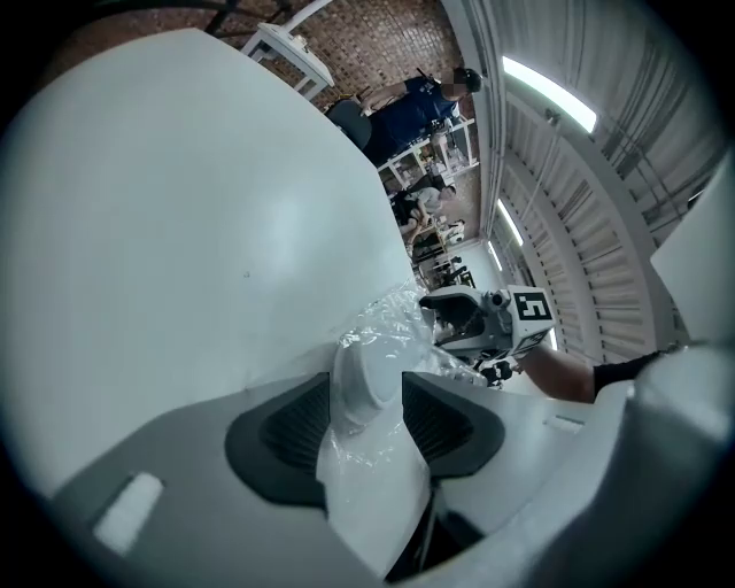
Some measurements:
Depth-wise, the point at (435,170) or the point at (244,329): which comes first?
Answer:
point at (244,329)
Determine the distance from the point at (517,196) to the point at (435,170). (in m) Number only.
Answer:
2.53
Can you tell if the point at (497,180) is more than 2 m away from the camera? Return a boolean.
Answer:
true
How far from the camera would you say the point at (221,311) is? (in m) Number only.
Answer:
0.08
